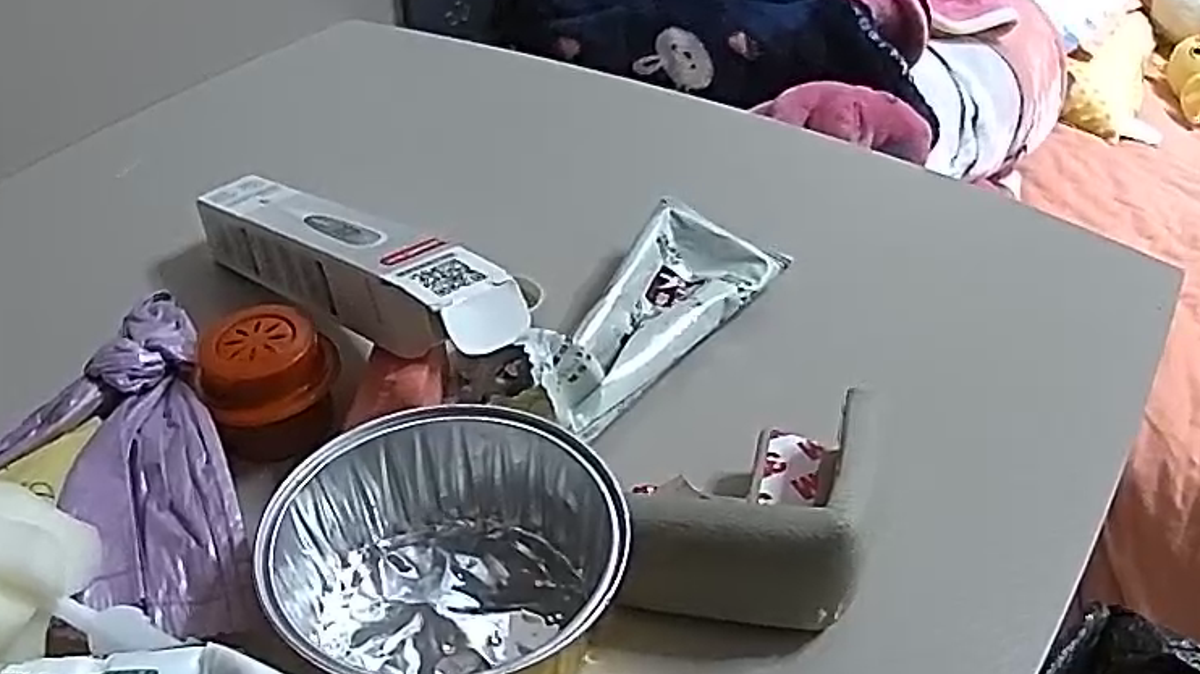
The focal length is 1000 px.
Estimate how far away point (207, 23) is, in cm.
52.1
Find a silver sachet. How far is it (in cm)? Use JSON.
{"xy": [673, 299], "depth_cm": 31.3}
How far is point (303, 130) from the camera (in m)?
0.467
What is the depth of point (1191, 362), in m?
0.710
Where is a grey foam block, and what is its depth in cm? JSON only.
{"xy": [736, 568], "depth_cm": 21.4}
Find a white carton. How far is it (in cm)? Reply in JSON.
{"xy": [342, 259], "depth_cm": 28.0}
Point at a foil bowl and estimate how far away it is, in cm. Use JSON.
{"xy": [434, 550], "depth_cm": 24.8}
